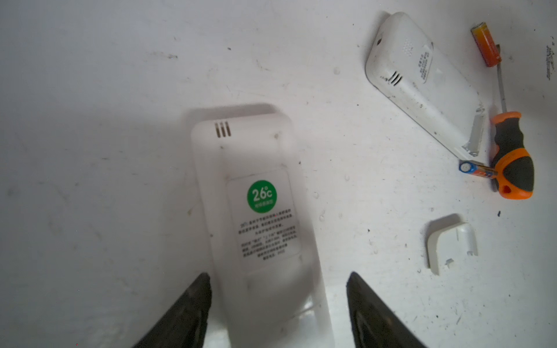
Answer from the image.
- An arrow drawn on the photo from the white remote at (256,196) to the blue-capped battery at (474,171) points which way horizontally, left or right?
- right
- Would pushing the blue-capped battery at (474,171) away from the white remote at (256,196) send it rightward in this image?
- yes
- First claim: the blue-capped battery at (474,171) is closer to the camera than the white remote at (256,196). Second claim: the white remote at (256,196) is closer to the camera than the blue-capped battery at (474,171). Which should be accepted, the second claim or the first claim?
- the second claim
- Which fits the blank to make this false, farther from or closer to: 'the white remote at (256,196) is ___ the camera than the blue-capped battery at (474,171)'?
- farther from
